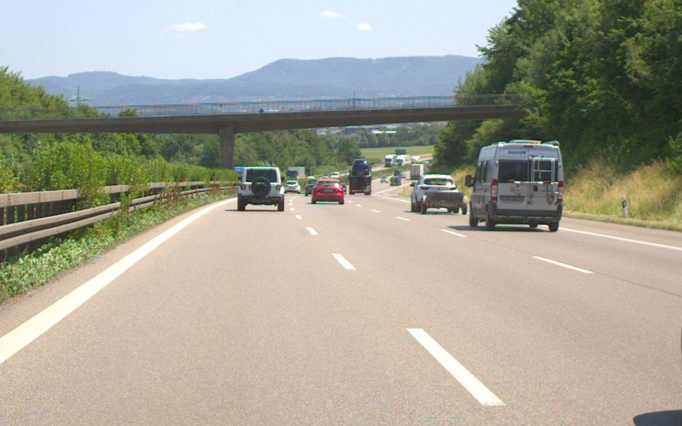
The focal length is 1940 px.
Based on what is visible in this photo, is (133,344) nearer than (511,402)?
No

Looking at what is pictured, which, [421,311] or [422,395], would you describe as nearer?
[422,395]

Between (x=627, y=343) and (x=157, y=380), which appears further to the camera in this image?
(x=627, y=343)

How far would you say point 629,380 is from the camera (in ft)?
47.0

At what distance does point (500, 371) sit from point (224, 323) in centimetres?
479

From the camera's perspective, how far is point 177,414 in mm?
11935

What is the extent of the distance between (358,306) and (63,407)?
974 cm

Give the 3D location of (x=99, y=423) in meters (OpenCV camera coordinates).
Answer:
(-1.43, 1.24, 11.45)

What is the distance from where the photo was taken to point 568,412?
488 inches

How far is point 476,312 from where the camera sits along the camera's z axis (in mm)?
21024

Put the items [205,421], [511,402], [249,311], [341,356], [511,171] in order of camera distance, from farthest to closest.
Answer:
[511,171] > [249,311] > [341,356] > [511,402] > [205,421]

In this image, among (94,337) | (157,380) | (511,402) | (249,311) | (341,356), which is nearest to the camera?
(511,402)

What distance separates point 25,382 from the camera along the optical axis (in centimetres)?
1344

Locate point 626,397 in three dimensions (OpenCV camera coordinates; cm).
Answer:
(194, 124, 1327)

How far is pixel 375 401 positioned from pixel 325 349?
12.3 feet

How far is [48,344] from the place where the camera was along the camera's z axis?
16.3m

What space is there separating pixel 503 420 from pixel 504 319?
837 cm

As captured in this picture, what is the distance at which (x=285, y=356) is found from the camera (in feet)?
51.5

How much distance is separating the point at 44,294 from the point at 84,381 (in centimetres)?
933

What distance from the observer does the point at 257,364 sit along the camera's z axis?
1508 cm

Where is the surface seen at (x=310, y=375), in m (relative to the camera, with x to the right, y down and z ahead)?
(-0.23, 1.19, 14.31)

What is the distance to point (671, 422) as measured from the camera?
12011 millimetres

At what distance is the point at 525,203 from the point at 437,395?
4048cm
